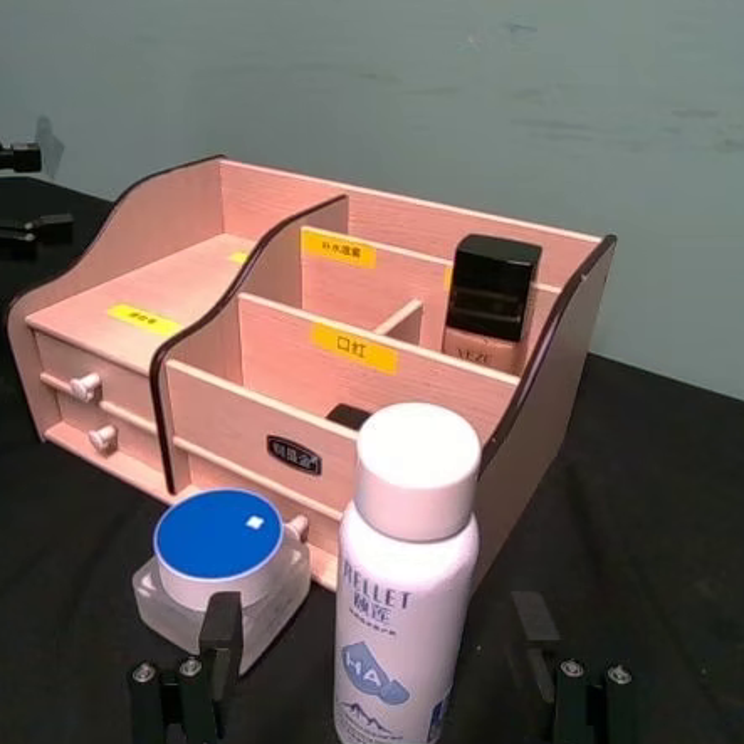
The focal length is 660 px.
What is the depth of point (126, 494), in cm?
37.6
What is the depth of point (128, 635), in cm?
29.9
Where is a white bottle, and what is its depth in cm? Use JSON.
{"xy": [407, 541], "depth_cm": 18.6}
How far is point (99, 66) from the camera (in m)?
0.73
